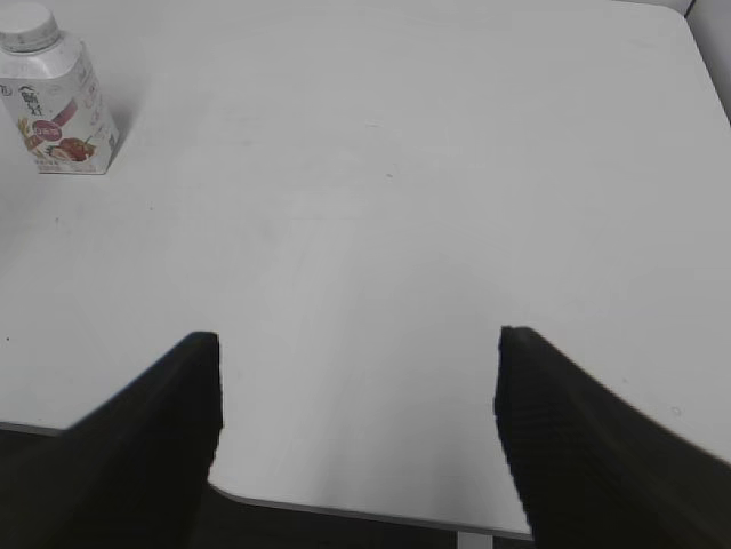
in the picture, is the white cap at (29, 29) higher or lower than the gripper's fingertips higher
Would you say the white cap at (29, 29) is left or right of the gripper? left
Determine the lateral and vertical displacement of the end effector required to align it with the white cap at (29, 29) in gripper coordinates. left: 0.216 m and up: 0.054 m
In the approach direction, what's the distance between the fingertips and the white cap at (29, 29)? 0.311 m
